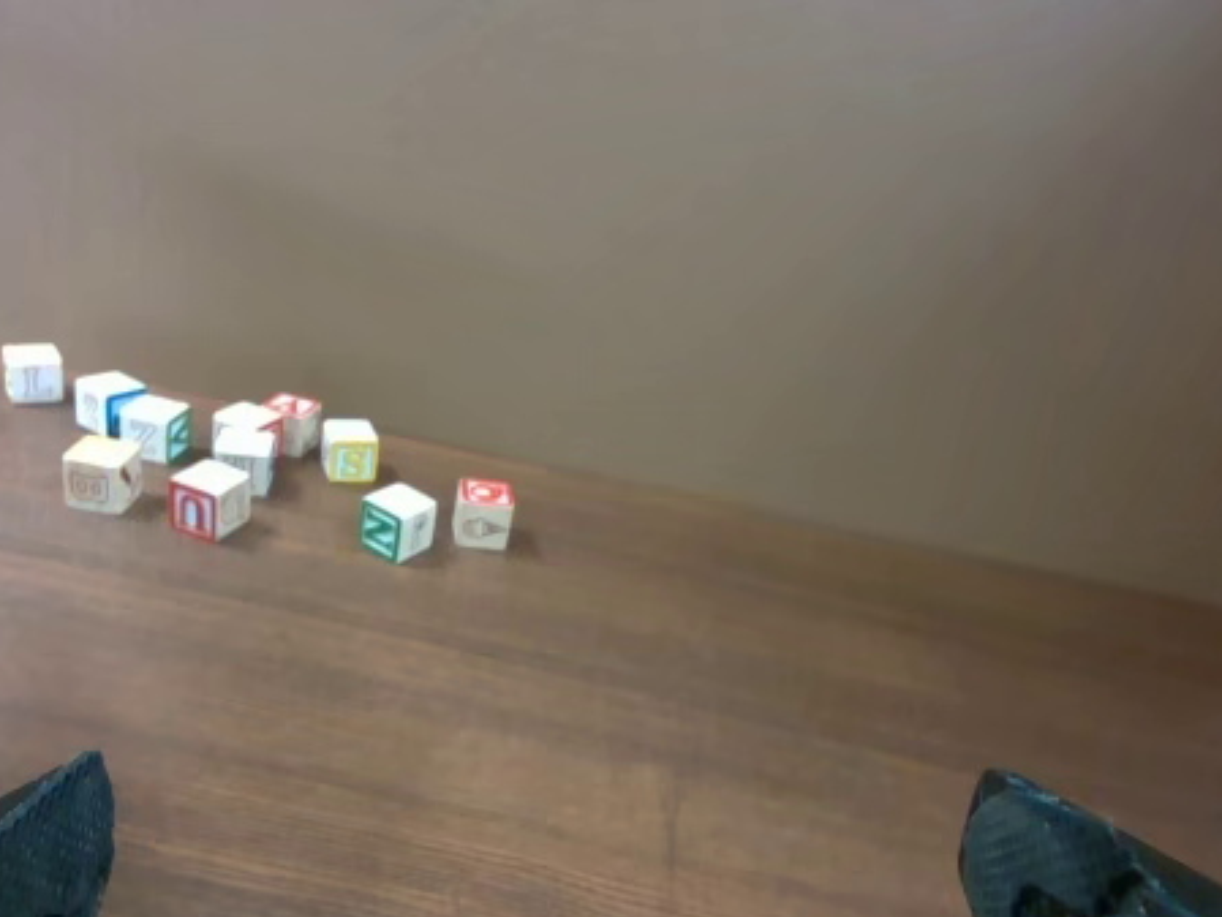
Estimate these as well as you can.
the pale cube seen at 398,515 measured width:
3.8 cm
the pale cube seen at 398,515 depth (from camera):
46.6 cm
